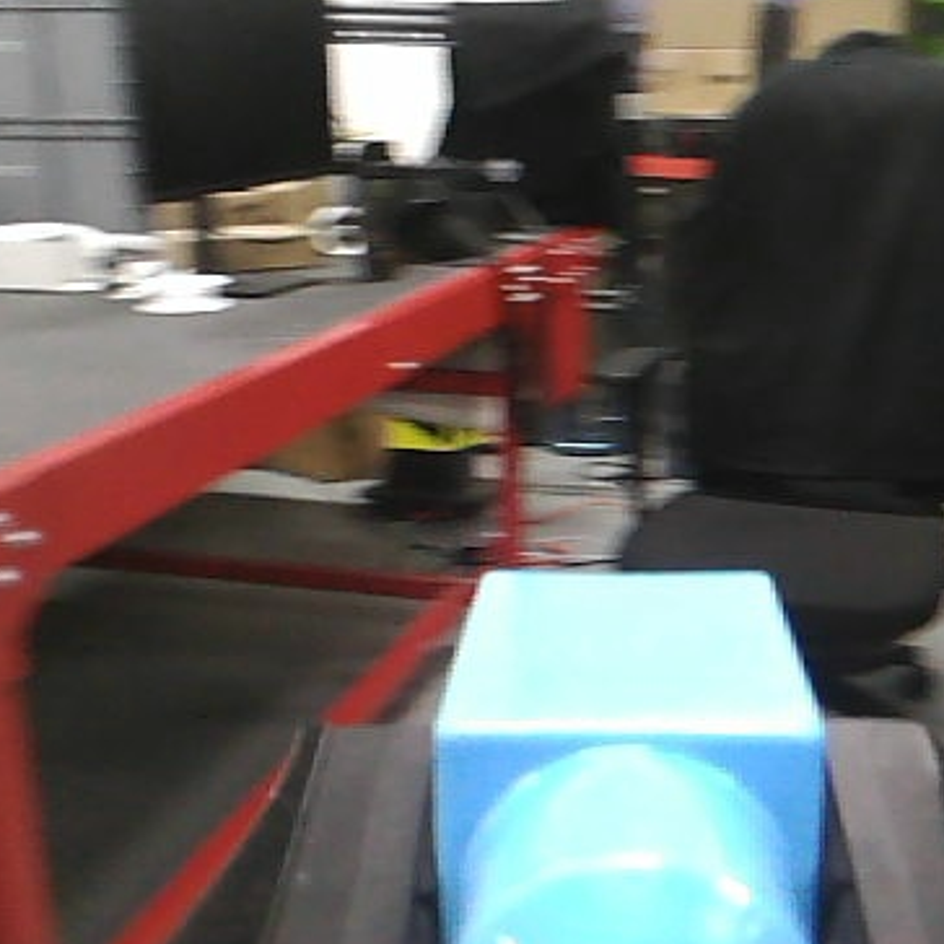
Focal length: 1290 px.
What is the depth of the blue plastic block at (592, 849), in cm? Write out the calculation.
True span ≈ 2.9 cm
Edges: (437, 851), (823, 847)
Span in pixels = sqrt((823 - 437)^2 + (851 - 847)^2) = 386 px
Distance from the camera = focal length * true span / span in pixels = 1290 * 2.9 / 386 = 9.7 cm
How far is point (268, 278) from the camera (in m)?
2.02
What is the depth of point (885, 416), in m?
2.06
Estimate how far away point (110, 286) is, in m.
1.96
